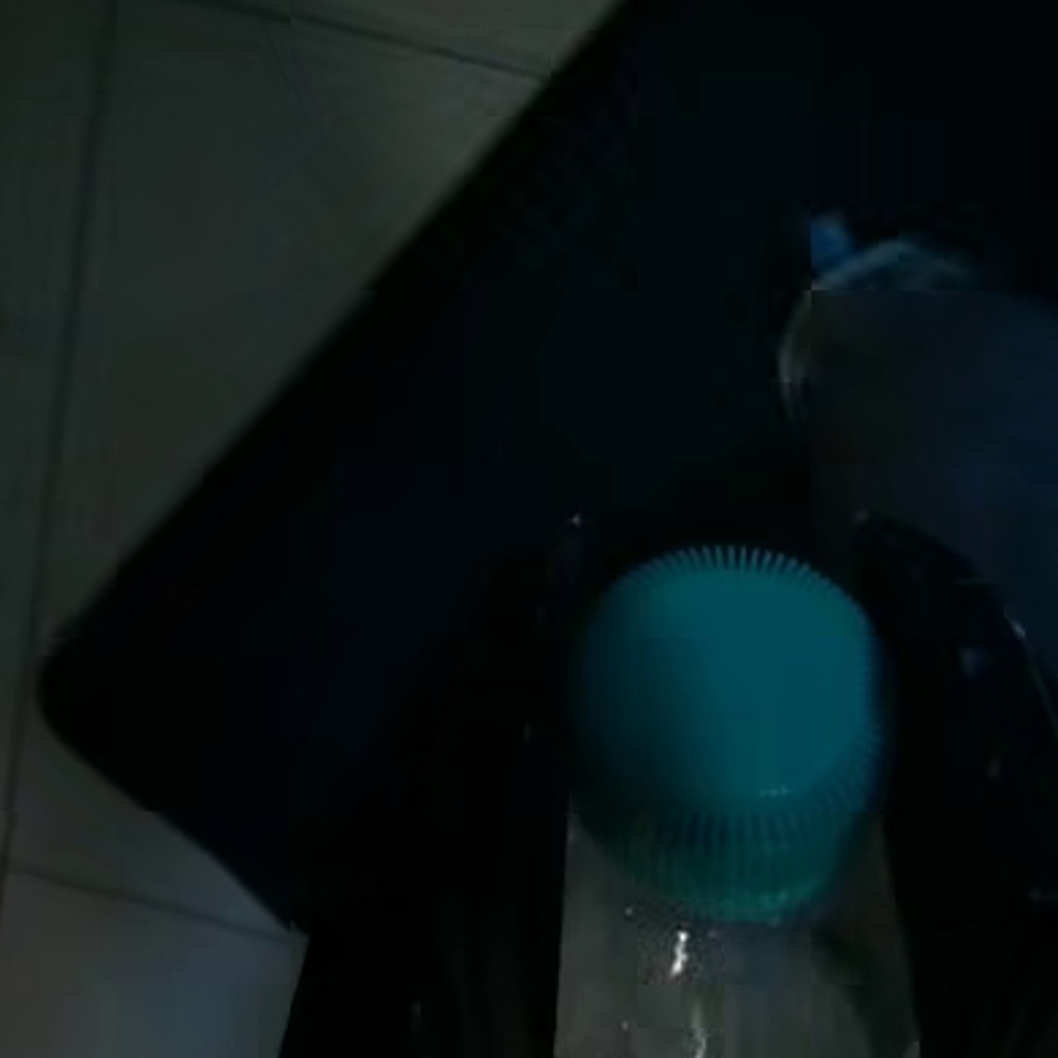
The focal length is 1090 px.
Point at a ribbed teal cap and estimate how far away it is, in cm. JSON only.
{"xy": [725, 684], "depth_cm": 8.5}
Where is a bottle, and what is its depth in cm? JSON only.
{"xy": [712, 625], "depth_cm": 8.8}
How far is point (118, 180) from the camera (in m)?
0.63
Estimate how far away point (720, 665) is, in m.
0.09
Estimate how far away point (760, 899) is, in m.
0.08
